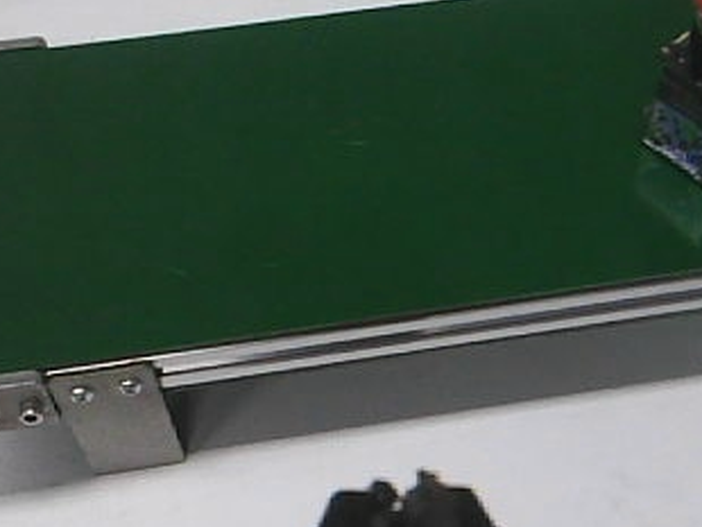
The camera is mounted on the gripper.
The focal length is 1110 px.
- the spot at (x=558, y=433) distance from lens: 422 millimetres
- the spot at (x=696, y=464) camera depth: 412 millimetres
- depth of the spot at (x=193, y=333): 368 millimetres
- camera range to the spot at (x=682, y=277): 374 millimetres
